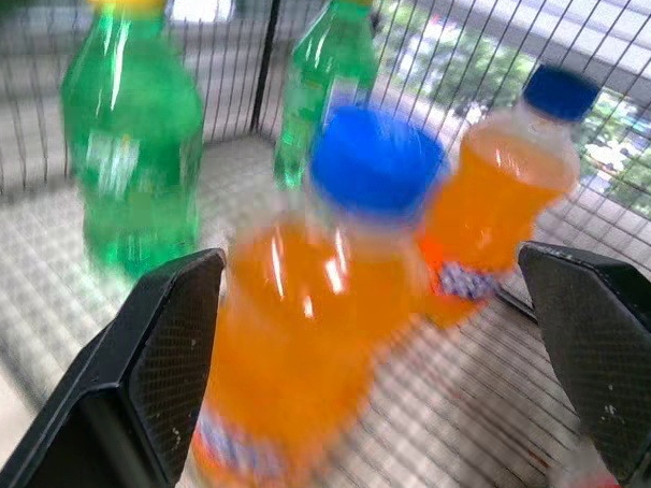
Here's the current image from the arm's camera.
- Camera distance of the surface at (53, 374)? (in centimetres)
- 19.7 centimetres
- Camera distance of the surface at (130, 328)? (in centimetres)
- 6.5 centimetres
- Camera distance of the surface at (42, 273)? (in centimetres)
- 23.9 centimetres
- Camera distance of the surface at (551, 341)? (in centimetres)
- 9.0 centimetres
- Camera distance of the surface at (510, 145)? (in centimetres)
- 21.2 centimetres
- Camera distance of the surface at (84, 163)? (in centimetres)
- 19.1 centimetres
